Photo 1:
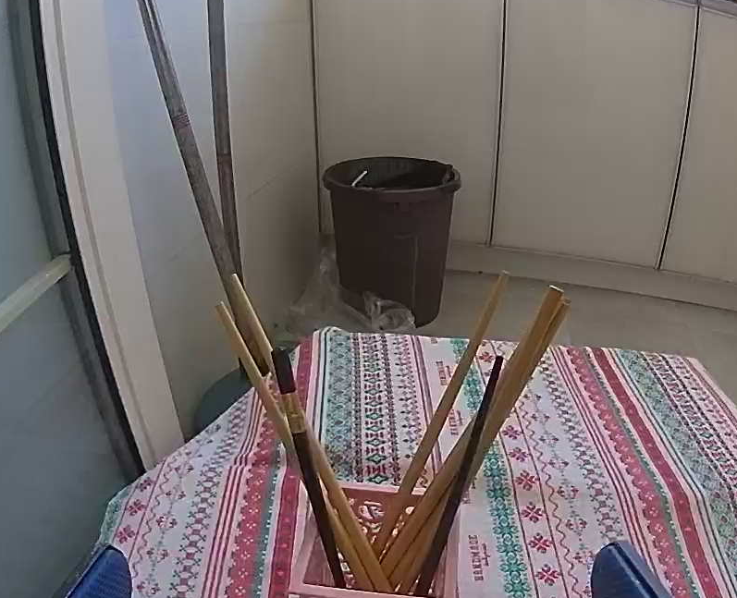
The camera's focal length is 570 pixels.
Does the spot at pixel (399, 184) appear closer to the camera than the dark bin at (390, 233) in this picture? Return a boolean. False
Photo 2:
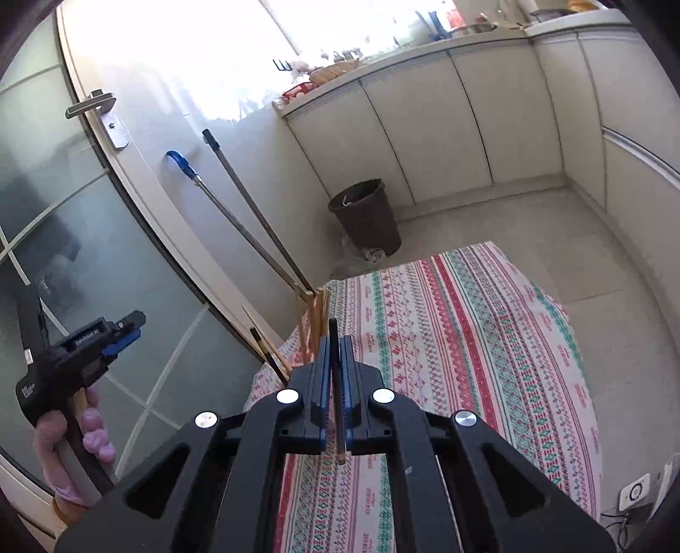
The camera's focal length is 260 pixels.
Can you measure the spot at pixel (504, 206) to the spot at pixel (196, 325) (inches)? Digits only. 50.3
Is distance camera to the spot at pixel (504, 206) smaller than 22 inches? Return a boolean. False
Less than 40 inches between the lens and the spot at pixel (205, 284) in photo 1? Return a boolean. True
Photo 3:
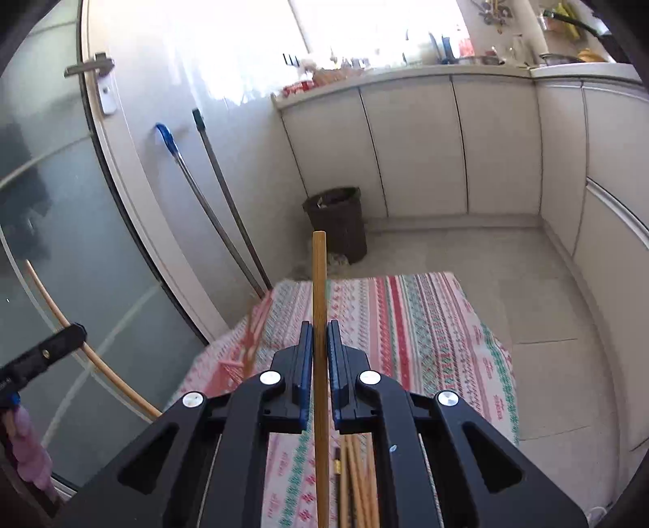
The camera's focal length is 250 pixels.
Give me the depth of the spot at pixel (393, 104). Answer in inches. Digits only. 33.9
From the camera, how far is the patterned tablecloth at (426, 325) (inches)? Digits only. 16.3
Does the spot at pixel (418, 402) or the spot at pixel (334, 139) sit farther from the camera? spot at pixel (334, 139)
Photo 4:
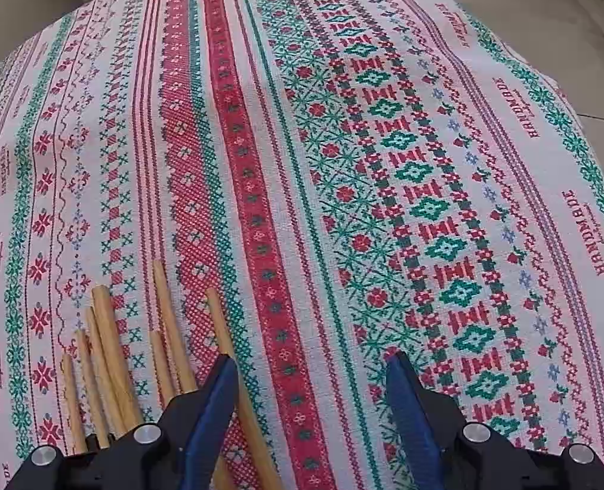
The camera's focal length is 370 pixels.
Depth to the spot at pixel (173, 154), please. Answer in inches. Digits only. 6.6
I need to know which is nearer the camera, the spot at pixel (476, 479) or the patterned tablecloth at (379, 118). spot at pixel (476, 479)
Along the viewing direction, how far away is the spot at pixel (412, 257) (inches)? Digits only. 5.3
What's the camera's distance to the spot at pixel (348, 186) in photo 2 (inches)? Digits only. 48.9
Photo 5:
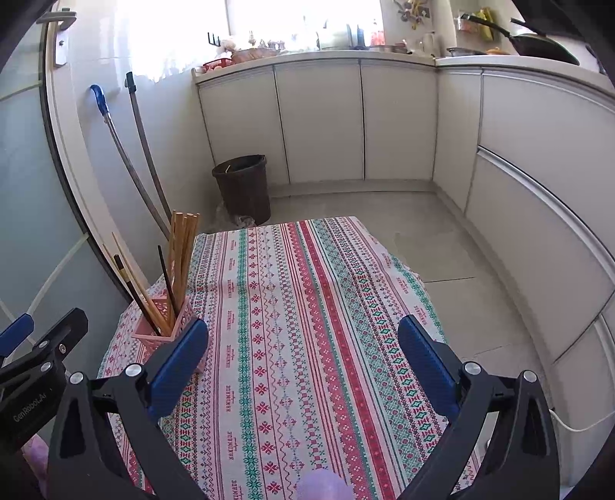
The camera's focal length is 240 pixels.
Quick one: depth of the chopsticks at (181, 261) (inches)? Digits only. 10.7
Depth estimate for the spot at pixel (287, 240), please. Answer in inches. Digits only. 21.3
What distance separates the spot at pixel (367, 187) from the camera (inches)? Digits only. 49.3
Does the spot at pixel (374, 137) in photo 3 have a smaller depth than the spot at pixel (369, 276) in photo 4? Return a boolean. False
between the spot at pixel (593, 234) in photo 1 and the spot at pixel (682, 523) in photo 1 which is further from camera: spot at pixel (593, 234) in photo 1
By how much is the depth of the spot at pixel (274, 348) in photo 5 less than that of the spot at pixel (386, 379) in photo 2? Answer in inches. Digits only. 2.8
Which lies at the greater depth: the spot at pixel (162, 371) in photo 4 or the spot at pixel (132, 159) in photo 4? spot at pixel (132, 159) in photo 4
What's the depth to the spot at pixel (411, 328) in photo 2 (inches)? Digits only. 17.8
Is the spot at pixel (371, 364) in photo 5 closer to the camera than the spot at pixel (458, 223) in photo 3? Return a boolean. True
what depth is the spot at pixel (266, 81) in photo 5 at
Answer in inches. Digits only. 35.5
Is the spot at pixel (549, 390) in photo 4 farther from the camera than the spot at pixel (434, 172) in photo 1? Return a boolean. False
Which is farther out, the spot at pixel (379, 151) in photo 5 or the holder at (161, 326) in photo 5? spot at pixel (379, 151) in photo 5
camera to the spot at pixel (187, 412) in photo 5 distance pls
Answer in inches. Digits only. 10.0
